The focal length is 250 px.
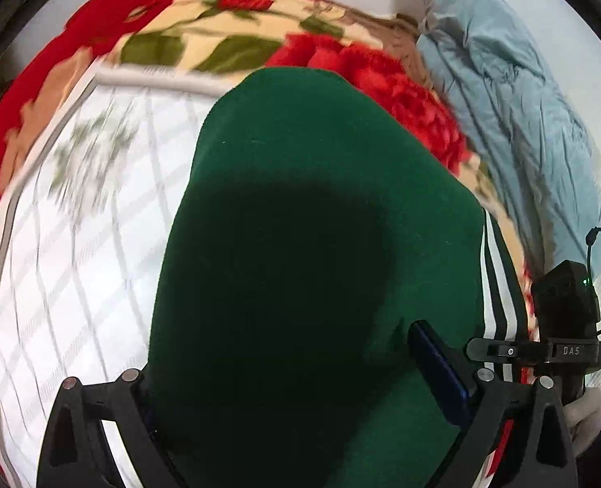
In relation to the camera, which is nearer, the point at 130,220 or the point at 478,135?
the point at 130,220

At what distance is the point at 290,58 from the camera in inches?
14.18

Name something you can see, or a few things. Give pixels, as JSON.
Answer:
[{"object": "black box", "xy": [566, 298]}]

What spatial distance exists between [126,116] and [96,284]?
21.5 centimetres

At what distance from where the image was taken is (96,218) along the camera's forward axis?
7.80 inches

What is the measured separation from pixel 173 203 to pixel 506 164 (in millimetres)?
786

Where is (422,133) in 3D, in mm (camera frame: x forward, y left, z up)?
(438, -251, 231)

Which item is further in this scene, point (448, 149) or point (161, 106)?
point (448, 149)

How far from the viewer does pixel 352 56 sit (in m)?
0.422

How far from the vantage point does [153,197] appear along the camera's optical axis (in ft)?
0.748

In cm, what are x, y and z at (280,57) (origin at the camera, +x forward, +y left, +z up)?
(35.4, 3.8, 33.1)

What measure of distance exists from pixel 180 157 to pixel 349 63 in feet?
1.298

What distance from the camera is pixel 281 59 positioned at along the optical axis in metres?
0.353

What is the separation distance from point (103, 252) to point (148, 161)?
0.112 m

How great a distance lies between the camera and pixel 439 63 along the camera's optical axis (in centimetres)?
50.5

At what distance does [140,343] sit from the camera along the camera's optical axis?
18.5 cm

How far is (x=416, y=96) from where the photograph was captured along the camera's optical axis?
459mm
